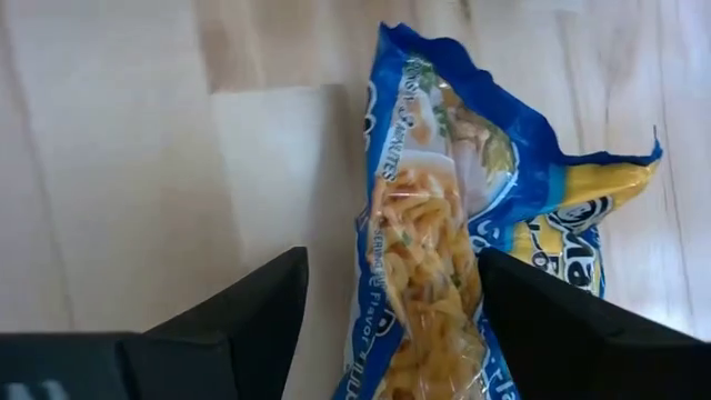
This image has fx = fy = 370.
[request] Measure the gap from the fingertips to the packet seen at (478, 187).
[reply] 33 millimetres
